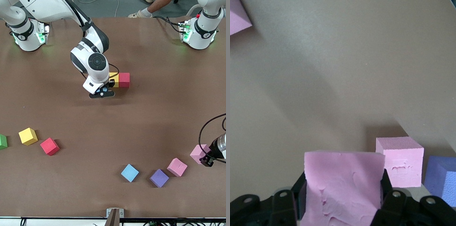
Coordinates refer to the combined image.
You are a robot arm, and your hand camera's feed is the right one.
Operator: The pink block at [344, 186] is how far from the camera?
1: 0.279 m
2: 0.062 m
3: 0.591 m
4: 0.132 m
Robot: 4
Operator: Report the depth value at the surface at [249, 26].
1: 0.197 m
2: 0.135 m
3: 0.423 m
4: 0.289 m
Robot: 4
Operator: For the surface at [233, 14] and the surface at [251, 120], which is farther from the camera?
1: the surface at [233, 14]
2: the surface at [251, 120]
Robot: 2
